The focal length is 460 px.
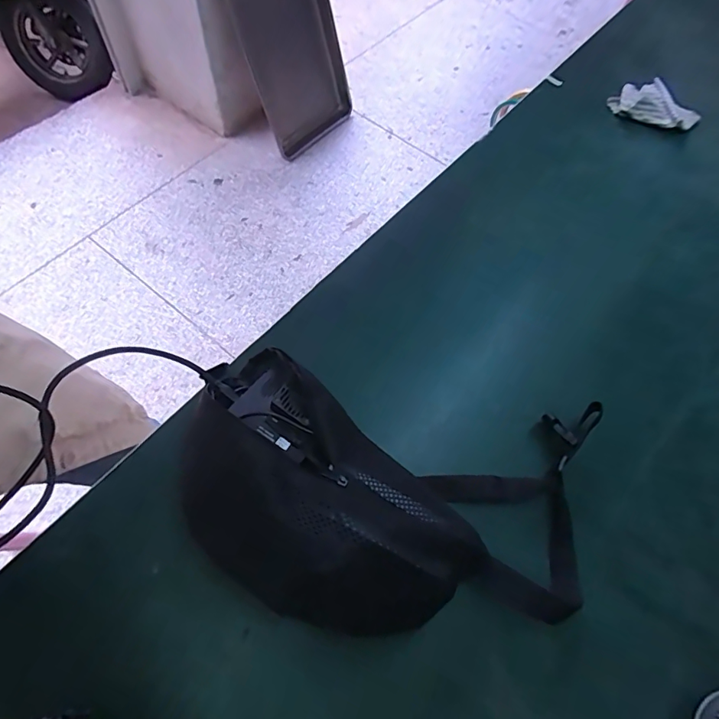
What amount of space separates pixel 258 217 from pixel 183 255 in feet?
0.889

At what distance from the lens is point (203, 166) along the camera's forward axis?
161.2 centimetres

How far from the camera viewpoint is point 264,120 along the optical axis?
61.03 inches

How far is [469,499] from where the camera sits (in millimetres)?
438

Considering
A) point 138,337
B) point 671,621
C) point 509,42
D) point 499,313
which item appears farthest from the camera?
point 509,42

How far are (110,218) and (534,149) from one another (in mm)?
1322

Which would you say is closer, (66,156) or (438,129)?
(66,156)

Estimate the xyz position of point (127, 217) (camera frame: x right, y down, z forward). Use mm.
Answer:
(-744, -456, 1466)

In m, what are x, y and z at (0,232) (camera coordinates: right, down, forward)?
(-1.095, -0.387, 1.391)

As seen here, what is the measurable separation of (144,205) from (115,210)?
0.090m

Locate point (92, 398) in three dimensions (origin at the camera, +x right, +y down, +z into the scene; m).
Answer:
(-0.306, 0.044, 0.527)

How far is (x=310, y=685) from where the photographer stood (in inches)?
14.64

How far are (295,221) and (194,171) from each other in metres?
0.413

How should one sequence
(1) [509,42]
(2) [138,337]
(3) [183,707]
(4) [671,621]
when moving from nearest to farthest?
1. (3) [183,707]
2. (4) [671,621]
3. (2) [138,337]
4. (1) [509,42]

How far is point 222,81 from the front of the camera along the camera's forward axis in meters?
1.433

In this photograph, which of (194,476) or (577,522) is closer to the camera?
(194,476)

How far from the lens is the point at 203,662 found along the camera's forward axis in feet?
1.229

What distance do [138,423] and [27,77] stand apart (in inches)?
73.32

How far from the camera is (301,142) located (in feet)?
5.302

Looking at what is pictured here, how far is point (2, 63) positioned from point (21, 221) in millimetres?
845

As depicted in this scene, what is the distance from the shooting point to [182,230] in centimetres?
146.2

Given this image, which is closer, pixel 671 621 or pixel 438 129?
pixel 671 621

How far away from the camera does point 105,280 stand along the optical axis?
136.0cm
